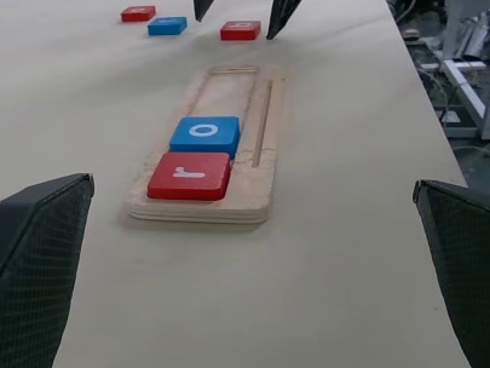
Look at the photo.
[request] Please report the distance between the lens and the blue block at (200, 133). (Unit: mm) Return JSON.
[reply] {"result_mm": 229}
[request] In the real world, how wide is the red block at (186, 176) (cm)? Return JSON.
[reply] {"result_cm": 3.2}
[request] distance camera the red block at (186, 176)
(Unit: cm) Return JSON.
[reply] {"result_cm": 19.9}
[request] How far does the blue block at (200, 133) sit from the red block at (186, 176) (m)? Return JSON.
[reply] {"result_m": 0.036}
